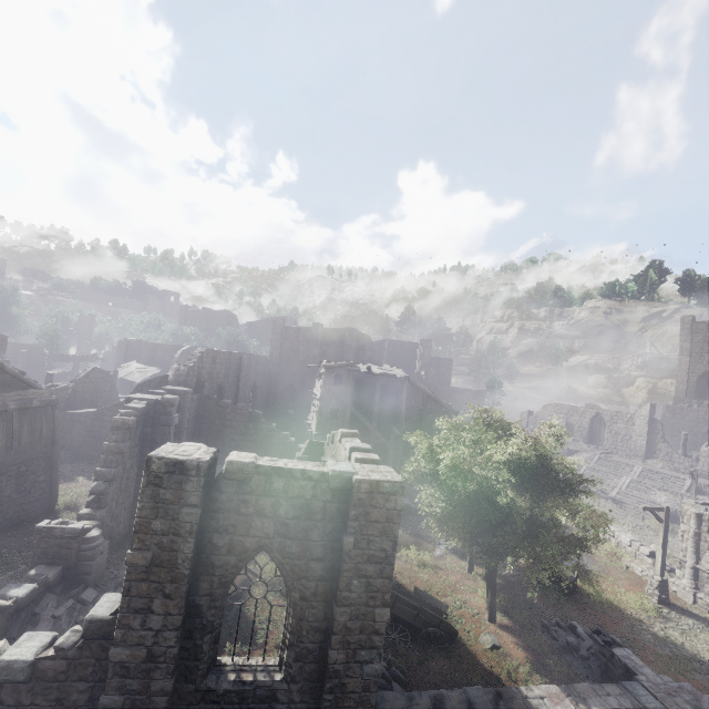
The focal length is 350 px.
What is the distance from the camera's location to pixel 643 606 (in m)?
17.2

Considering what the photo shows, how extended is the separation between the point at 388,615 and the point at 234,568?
12.6 ft

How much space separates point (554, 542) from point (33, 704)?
45.5ft

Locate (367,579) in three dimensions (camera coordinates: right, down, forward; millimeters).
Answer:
(306, 5410, 8508)

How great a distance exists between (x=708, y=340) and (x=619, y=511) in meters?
36.2

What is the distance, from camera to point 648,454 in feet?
123

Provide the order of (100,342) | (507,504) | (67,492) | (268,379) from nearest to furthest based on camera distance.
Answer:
(507,504), (67,492), (268,379), (100,342)

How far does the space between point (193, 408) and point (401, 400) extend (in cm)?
1589

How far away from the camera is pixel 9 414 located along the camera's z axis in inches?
603

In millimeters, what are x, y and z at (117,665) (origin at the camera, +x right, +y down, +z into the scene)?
(-5012, 6584, 7512)

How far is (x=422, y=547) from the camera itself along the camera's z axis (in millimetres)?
20078

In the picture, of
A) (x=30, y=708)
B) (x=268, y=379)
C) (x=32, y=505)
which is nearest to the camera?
(x=30, y=708)

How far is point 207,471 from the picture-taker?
8125mm

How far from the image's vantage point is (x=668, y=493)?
31078mm

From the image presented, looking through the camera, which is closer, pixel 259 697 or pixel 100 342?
pixel 259 697

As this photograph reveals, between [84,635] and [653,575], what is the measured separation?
80.1 feet

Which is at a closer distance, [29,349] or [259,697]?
[259,697]

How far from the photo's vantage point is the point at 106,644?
25.6 ft

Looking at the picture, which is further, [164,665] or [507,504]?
[507,504]

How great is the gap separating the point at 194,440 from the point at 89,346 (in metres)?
49.3

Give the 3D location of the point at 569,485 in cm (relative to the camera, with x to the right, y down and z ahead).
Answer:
(866, 527, 1424)

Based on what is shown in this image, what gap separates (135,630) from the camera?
24.9 ft

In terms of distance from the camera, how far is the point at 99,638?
7.70m
